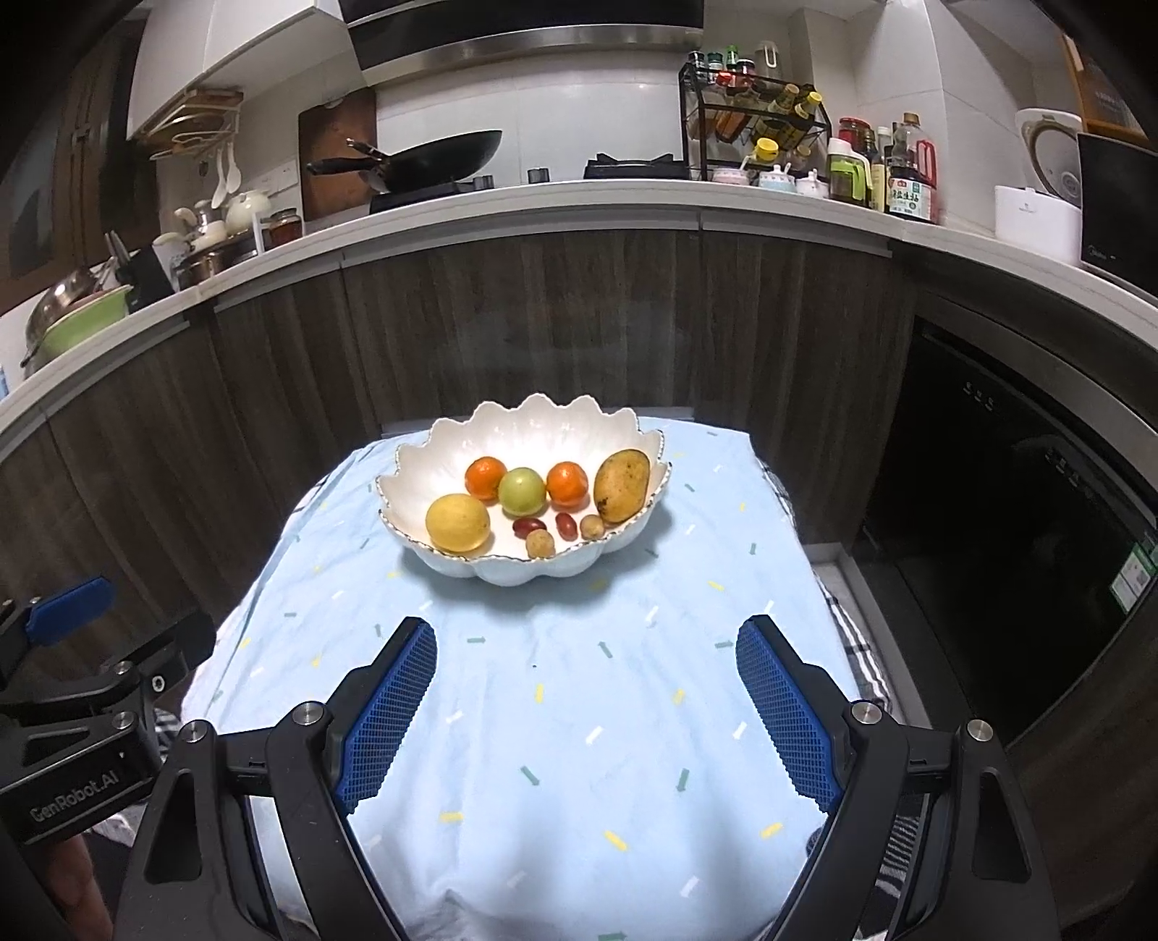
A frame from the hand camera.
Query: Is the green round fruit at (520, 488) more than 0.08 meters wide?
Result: No.
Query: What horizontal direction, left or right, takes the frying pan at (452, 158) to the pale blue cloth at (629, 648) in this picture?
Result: right
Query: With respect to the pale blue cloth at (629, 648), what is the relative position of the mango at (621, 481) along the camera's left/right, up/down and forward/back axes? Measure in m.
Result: 0.000 left, then 0.126 up, then 0.085 forward
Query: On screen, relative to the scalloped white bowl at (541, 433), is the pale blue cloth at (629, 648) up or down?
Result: down
